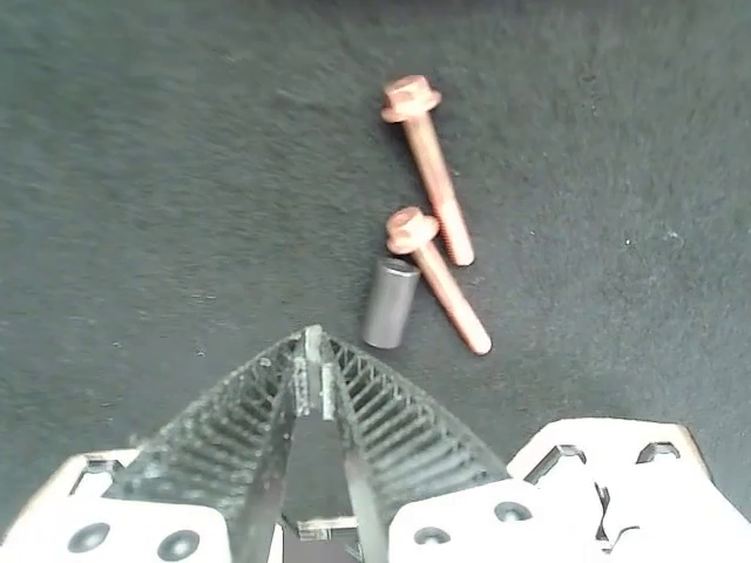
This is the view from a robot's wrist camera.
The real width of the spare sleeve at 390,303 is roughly 0.7 inches.
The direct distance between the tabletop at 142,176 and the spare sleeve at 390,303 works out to 4.0 inches.
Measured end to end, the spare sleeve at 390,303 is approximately 1.5 inches.
